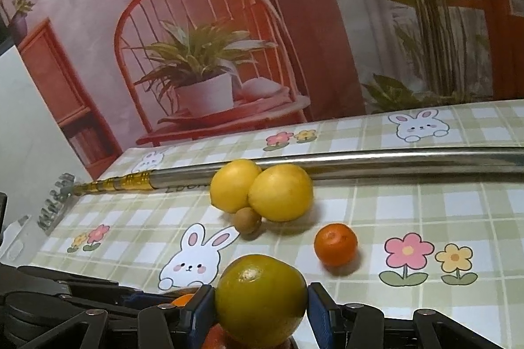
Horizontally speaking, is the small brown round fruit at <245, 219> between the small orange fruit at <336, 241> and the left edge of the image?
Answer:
Yes.
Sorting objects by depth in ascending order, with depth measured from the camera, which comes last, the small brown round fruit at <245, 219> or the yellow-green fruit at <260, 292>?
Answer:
The small brown round fruit.
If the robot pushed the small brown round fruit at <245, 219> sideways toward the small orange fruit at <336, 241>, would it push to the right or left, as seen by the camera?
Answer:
Right.
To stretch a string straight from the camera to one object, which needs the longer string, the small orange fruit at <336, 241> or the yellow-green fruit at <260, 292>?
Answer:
The small orange fruit.
